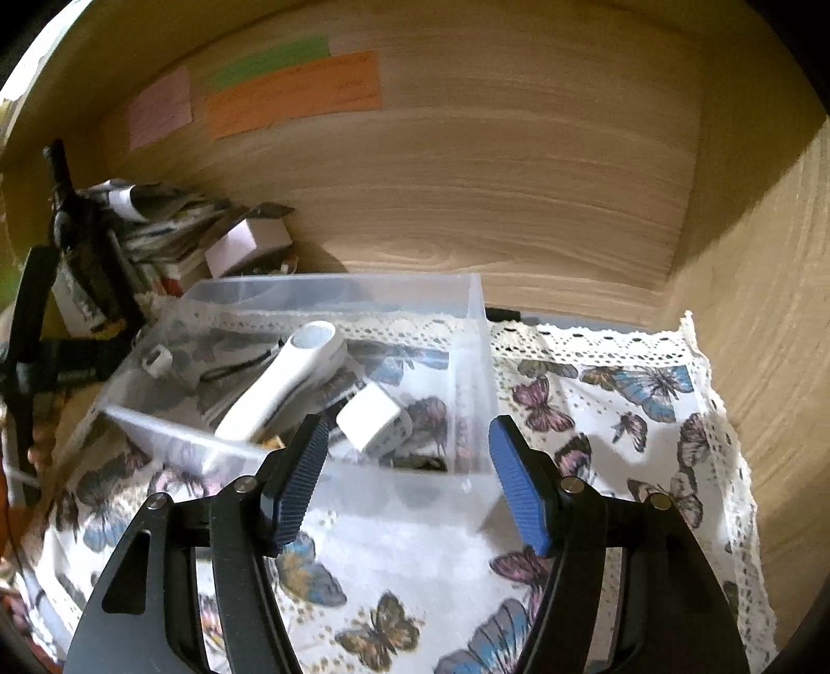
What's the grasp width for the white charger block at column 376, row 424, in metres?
roughly 0.041 m
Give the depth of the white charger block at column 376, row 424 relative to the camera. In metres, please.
roughly 0.177 m
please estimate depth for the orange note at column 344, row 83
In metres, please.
roughly 0.220 m
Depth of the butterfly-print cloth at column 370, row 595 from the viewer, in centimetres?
roughly 13.1 cm
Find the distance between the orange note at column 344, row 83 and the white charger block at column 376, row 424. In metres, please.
roughly 0.293 m
